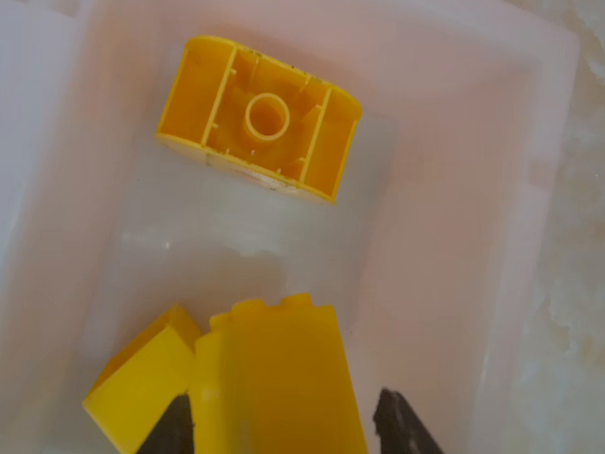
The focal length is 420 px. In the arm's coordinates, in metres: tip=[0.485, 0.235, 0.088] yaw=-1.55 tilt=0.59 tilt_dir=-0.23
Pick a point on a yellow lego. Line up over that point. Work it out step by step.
Yellow lego: pixel (252, 117)
Spot straight below the gripper: (251, 337)
Gap right in the picture: about -0.004 m
Gap up in the picture: about 0.070 m
Picture right, in the arm's axes = (cos(yaw), sin(yaw)) = (cos(-1.55), sin(-1.55)) = (0.021, -1.000)
Picture up, in the arm's axes = (-sin(yaw), cos(yaw)) = (1.000, 0.021)
Move = gap right * picture right + gap up * picture up = -0.004 * (0.021, -1.000) + 0.070 * (1.000, 0.021) = (0.070, 0.005) m
New position = tip + move = (0.485, 0.235) + (0.070, 0.005) = (0.555, 0.240) m
Length of the move = sqrt(0.070^2 + 0.005^2) = 0.070 m
Lined up to begin with (within 0.02 m)? 0.070 >= 0.02, so no
